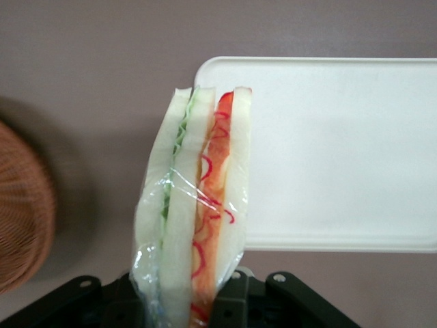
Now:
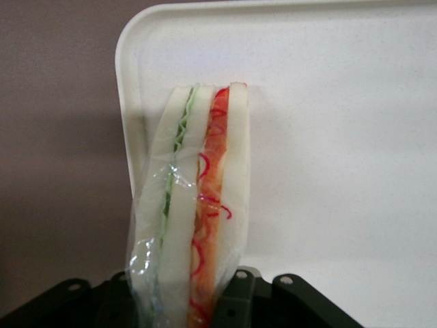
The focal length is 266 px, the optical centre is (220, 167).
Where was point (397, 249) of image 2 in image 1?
[337, 189]
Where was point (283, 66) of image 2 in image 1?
[279, 89]
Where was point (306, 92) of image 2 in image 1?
[290, 102]
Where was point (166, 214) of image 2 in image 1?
moved
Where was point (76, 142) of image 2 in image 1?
hidden
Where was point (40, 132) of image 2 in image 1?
[146, 118]
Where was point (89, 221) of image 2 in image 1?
hidden
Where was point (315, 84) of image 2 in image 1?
[294, 98]
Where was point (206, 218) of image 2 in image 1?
moved
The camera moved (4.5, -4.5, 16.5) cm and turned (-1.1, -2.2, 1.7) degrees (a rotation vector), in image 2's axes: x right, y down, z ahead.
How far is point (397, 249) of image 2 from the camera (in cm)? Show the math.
Same point in image 1: (337, 189)
Lens distortion: small
Without the rotation = (337, 189) rotated by (1.1, 2.2, -1.7) degrees = (350, 181)
Disparity in y = 181 - 249 = -68 px
Pixels from centre = 181 - 167 = 14 px
Depth = (focal length * move down - pixels from centre * move ahead) / disparity = (266 * (-4.5) - 14 * 16.5) / (-68) = (-1197 - 231) / (-68) = -1428 / (-68) = 21.0 cm
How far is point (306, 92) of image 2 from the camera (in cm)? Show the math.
Same point in image 1: (290, 102)
Lens distortion: small
Without the rotation = (290, 102) rotated by (1.1, 2.2, -1.7) degrees = (299, 94)
Disparity in x = 299 - 306 = -7 px, too small to triangulate
Depth by eye ~ 17.4 cm
